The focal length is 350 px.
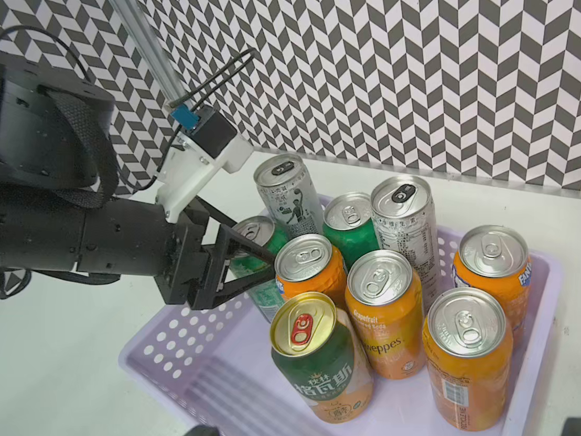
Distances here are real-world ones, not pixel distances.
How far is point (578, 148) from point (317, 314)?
15.00 inches

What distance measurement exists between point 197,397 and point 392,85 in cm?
44.3

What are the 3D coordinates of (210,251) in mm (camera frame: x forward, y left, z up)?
(311, 62, -27)

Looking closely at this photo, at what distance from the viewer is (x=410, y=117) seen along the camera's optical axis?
506 mm

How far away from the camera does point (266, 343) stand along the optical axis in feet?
1.331

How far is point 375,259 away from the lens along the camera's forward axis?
289mm

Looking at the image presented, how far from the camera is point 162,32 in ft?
2.471

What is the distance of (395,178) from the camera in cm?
31.0

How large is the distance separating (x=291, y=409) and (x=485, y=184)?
0.392 meters

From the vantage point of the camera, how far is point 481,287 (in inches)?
9.79

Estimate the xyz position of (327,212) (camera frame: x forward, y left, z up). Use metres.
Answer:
(0.345, -0.040, 0.005)

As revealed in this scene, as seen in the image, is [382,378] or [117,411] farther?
[117,411]

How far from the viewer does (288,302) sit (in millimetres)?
290

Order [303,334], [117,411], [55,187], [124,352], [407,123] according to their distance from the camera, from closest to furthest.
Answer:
[55,187] → [303,334] → [124,352] → [117,411] → [407,123]

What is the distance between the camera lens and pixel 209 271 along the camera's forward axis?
0.307 metres

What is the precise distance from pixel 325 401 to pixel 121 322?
1.089 ft

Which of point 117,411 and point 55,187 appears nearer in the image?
point 55,187

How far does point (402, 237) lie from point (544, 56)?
0.893 feet

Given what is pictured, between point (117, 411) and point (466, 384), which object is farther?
point (117, 411)

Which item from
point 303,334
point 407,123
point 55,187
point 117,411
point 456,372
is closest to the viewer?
point 456,372

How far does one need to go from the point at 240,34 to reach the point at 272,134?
173 mm

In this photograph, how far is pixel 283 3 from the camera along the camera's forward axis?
0.534 m

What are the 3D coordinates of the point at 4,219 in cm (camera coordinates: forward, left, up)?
(23.8, 15.6, -0.1)
